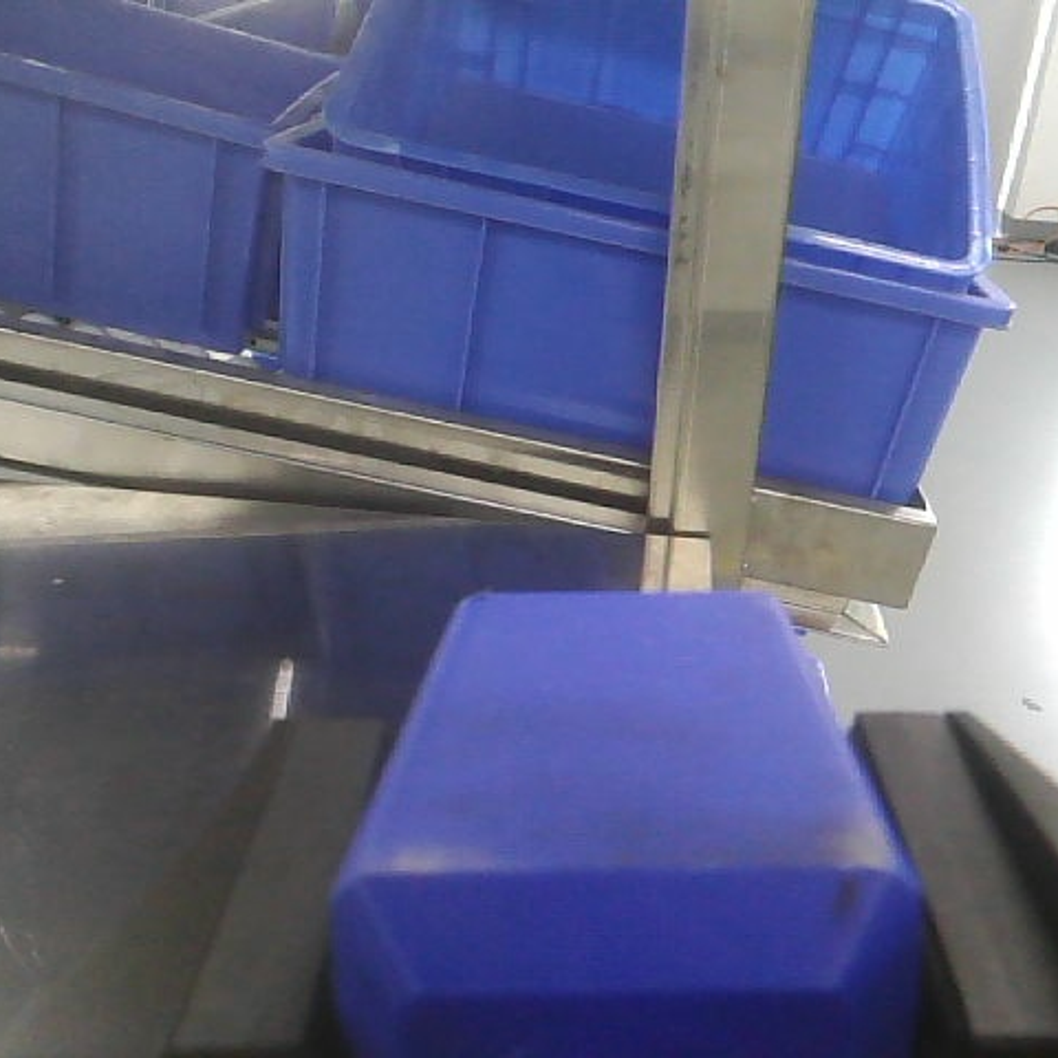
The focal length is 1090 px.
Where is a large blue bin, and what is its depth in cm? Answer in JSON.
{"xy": [624, 854], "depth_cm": 7.8}
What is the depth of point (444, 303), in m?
0.72
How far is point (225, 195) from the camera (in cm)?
72.4
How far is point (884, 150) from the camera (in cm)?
98.0
